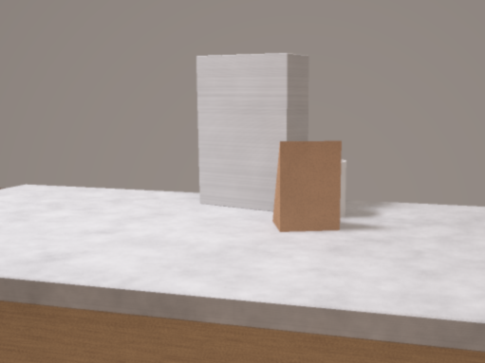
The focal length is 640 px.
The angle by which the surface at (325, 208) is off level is 90°.
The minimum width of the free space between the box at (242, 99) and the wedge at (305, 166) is 65 mm.
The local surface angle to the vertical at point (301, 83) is 0°.
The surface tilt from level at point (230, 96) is 90°.
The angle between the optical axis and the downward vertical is 83°.
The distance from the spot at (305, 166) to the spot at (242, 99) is 235 mm.
